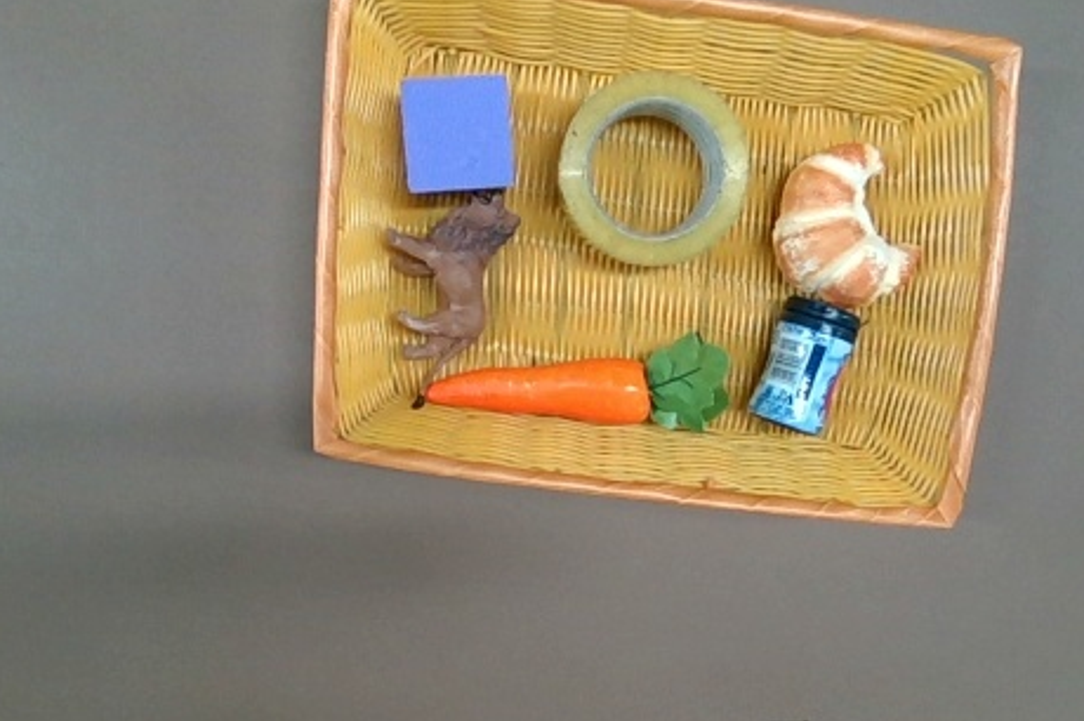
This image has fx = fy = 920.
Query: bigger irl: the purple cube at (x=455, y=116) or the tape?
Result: the tape
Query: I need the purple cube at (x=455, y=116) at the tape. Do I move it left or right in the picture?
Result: right
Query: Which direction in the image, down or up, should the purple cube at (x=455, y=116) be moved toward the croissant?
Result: down
